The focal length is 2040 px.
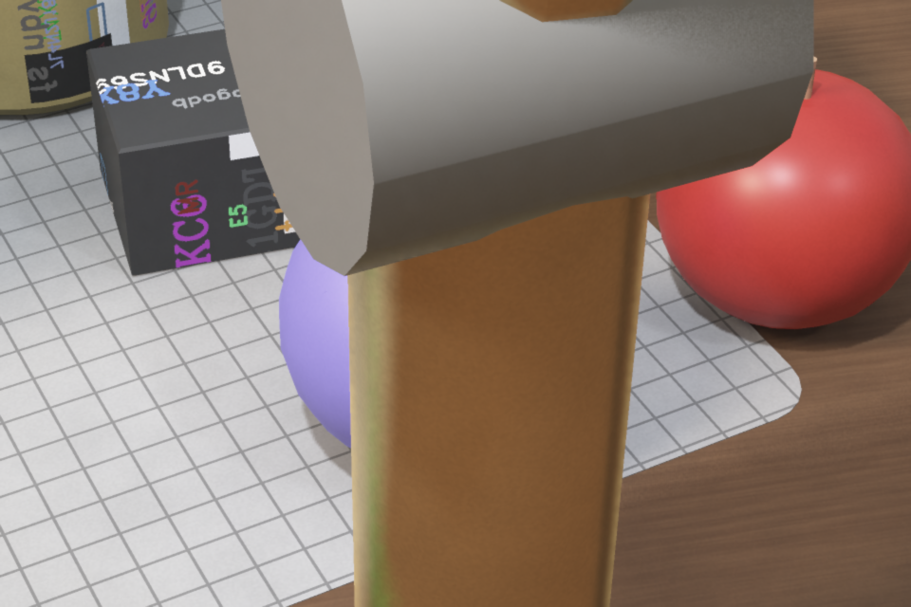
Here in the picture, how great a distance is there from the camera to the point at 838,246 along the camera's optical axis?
18.05 inches

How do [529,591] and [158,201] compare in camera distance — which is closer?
[529,591]

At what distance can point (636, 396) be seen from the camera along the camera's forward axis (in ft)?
1.56

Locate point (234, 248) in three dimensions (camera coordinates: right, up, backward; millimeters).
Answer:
(-55, 14, -510)

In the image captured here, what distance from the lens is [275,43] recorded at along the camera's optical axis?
25.3 centimetres

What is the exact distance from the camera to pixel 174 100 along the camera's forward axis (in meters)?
0.50

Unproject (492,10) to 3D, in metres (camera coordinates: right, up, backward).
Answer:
(0.004, 0.033, -0.231)

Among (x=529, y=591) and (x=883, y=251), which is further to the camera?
(x=883, y=251)

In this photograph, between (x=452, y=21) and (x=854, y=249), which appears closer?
(x=452, y=21)

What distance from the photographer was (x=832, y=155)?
18.02 inches

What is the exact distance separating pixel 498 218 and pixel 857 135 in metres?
0.23

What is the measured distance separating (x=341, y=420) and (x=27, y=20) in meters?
0.17

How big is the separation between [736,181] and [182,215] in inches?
5.34

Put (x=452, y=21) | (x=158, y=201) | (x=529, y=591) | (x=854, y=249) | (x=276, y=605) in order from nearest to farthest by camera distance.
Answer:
(x=452, y=21), (x=529, y=591), (x=276, y=605), (x=854, y=249), (x=158, y=201)

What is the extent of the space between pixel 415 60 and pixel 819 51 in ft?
1.25

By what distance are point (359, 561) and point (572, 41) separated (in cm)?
11.1

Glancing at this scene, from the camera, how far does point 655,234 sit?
52.3cm

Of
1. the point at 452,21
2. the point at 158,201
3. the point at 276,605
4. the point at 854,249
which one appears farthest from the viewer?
the point at 158,201

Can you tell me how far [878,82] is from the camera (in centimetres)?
57.8

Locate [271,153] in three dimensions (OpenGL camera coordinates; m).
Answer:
(-0.024, 0.020, -0.268)

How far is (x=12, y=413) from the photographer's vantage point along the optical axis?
468 mm

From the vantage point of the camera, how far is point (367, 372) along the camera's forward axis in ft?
0.94

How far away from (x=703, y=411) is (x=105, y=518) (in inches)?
5.44
